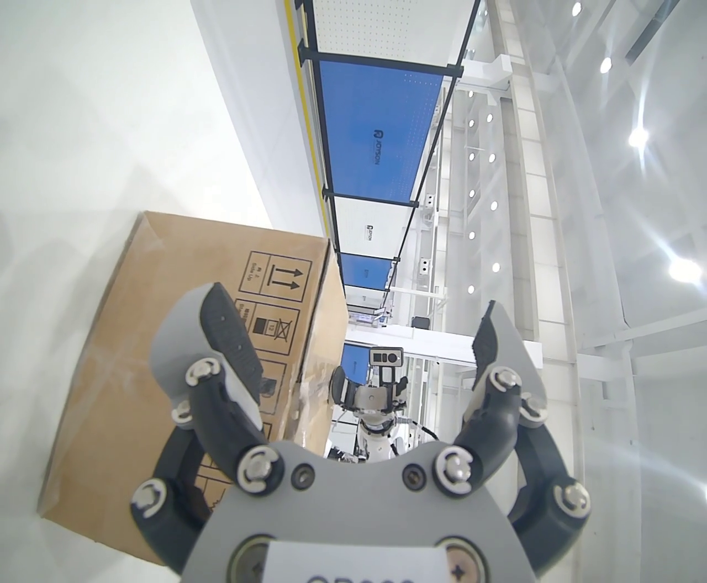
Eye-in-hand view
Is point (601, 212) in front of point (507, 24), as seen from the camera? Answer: yes
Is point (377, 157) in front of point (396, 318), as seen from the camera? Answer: yes
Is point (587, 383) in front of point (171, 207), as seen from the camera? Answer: no
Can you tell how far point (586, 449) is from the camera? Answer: I'd estimate 12.8 ft.
